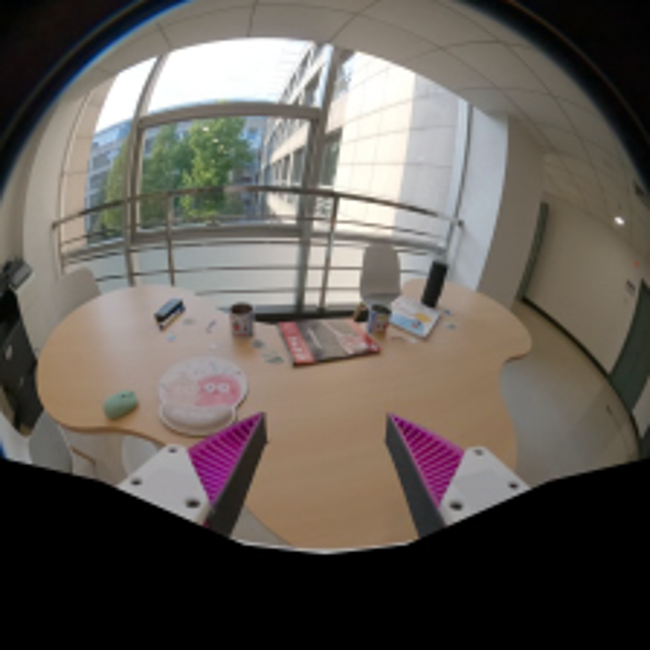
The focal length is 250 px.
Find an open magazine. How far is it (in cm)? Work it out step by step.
Position in the image: (329, 340)
Opposite edges: (285, 342), (375, 342)
Span in the image = 375 − 285 = 90 px
Actual span ≈ 28.2 cm
Distance from the camera = focal length × actual span / span in the image = 250 × 28.2 / 90 = 78.3 cm
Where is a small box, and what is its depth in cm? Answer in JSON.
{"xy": [413, 320], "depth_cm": 96.0}
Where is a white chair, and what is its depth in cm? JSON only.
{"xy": [378, 277], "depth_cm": 184.5}
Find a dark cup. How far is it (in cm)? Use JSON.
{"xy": [242, 323], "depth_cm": 70.4}
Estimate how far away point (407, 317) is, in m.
0.976
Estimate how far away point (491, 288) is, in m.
2.301
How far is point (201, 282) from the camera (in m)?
1.919
